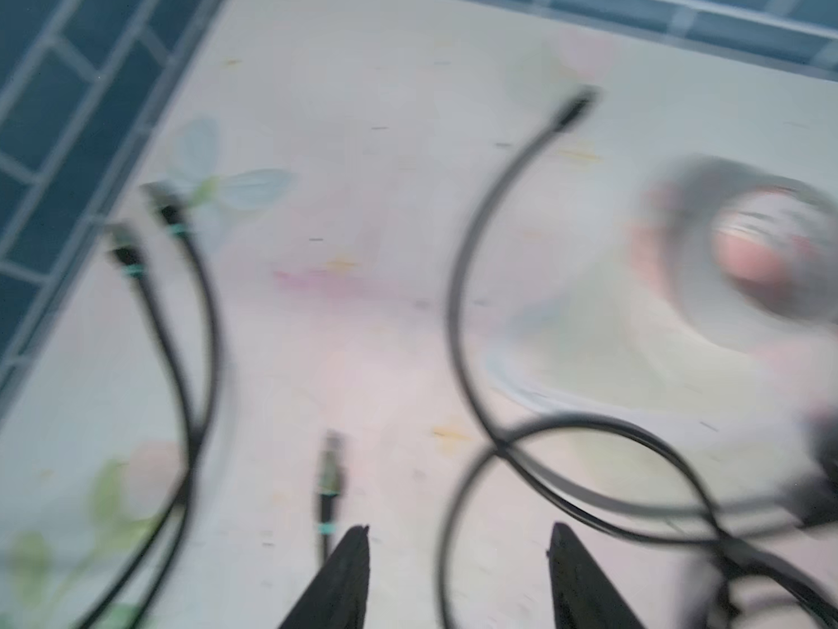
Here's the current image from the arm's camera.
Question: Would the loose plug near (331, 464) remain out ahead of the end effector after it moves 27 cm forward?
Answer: No

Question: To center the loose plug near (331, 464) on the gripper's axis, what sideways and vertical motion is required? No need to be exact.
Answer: It's 8 cm to the left and 10 cm down in the gripper's frame.

